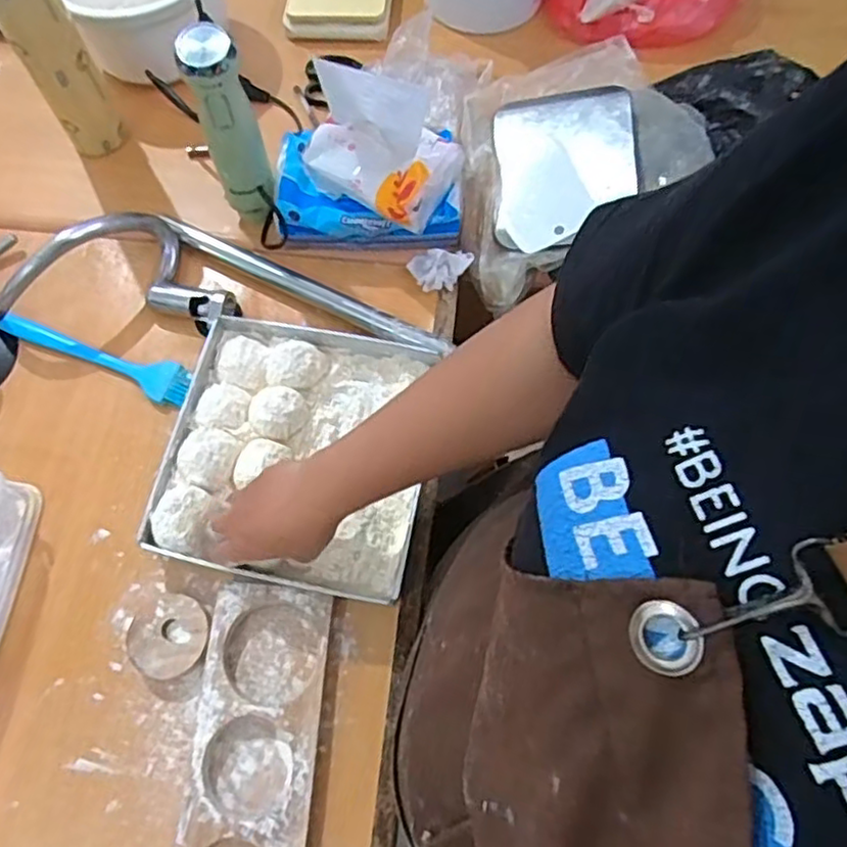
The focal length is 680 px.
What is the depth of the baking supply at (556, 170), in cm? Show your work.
Edges: (565, 94), (565, 248)
Actual size ≈ 15.6 cm
Size in pixels = 248 − 94 = 154 px
Depth = focal length × actual size / size in pixels = 680 × 15.6 / 154 = 68.9 cm
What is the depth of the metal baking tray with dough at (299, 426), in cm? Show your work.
Edges: (169, 435), (421, 492)
Actual size ≈ 23.0 cm
Size in pixels = √((421 − 169)² + (492 − 435)²) = 258 px
Depth = focal length × actual size / size in pixels = 680 × 23.0 / 258 = 60.6 cm
